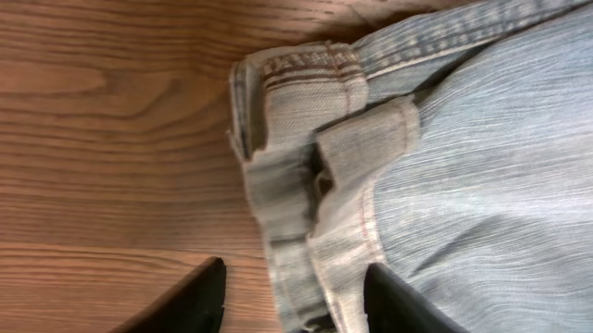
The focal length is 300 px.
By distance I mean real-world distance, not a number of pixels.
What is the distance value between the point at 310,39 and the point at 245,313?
214 mm

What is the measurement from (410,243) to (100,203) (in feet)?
0.71

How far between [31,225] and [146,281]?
0.276 feet

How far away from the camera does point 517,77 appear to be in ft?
0.57

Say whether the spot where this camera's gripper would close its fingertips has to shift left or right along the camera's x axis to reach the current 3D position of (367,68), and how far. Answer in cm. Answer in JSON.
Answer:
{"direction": "right", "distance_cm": 4.1}

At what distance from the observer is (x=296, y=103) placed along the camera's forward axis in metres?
0.17

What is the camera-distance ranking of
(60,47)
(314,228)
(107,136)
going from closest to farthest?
(60,47) → (107,136) → (314,228)

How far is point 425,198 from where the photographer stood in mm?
212

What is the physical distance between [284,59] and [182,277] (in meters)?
0.17

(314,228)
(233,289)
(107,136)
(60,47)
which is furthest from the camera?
(233,289)

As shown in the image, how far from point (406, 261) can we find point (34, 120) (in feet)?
0.85

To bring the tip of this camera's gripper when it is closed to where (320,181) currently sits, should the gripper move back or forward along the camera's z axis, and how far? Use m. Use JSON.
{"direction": "forward", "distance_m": 0.094}

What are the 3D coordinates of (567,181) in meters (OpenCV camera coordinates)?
(0.186, 0.010, 0.205)

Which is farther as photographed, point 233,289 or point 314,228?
point 233,289

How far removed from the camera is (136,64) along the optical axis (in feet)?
0.52

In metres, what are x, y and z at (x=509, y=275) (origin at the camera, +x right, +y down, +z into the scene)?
(0.171, 0.087, 0.240)

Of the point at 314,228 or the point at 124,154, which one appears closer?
the point at 124,154

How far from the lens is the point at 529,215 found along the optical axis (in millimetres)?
216

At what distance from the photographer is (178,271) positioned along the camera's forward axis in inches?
8.80

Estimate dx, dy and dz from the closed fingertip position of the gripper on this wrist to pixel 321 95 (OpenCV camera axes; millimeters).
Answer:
(14, -73, 71)

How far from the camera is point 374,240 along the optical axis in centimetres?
21.9

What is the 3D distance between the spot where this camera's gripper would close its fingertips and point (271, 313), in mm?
177

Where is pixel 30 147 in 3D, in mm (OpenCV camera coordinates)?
(-158, -12, 176)

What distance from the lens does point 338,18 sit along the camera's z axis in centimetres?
15.5

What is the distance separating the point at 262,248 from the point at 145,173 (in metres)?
0.09

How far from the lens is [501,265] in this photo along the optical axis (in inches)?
9.31
